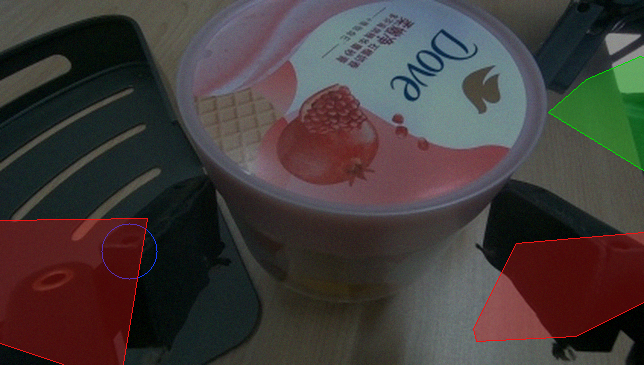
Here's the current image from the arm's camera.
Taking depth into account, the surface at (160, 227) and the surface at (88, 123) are eight inches apart.
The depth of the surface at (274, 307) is six inches.
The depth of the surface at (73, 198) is seven inches.
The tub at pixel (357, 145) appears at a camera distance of three inches.
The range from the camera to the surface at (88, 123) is nine inches.
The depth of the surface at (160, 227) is three inches.
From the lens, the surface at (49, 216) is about seven inches away.
